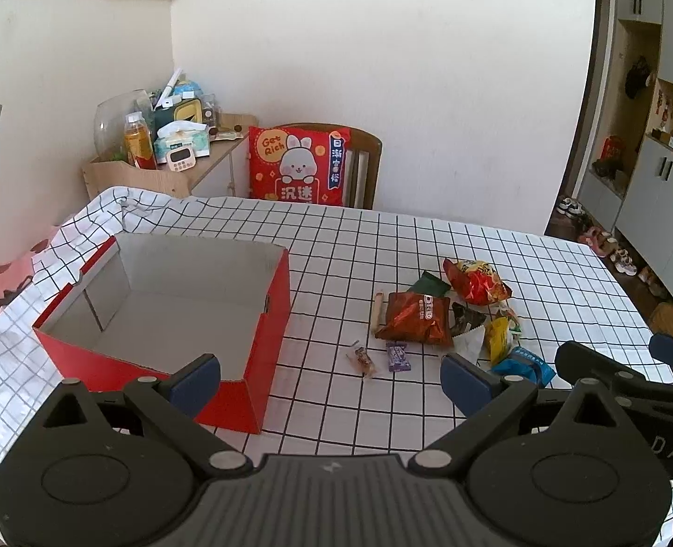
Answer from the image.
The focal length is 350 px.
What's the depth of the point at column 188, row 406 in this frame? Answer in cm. 10.3 centimeters
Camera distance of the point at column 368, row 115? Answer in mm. 1169 millimeters
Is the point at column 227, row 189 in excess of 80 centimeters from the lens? Yes
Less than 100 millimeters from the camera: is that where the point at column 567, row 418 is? Yes
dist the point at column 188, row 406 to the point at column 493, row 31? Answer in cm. 134.2 centimeters
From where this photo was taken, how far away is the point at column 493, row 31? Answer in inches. 35.9 inches
